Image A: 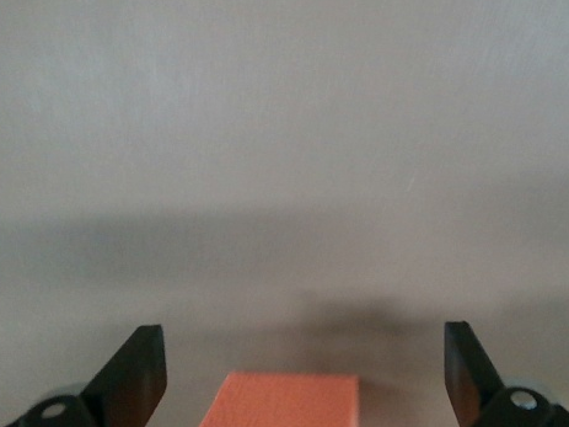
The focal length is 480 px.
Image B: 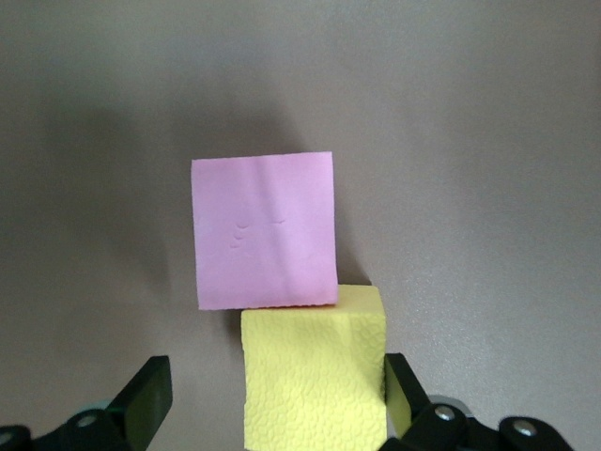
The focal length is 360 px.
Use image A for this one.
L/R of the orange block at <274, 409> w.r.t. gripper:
left
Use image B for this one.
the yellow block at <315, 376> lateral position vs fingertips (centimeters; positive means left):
-1.6
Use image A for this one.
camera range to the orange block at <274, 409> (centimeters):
19.4
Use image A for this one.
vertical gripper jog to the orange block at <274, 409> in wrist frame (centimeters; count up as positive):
-4.7
